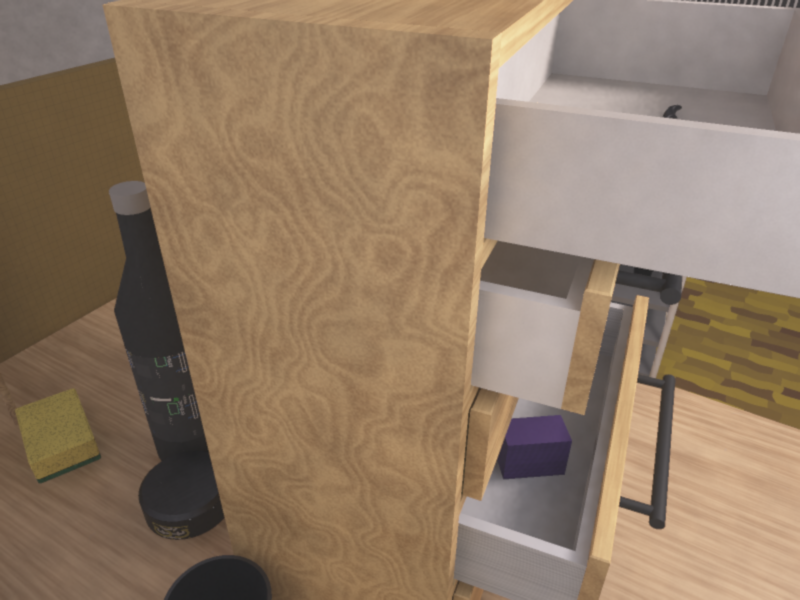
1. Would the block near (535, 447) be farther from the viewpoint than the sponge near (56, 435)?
No.
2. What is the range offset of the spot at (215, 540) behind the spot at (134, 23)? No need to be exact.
The spot at (215, 540) is 31 centimetres farther back.
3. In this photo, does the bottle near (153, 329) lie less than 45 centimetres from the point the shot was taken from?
No.
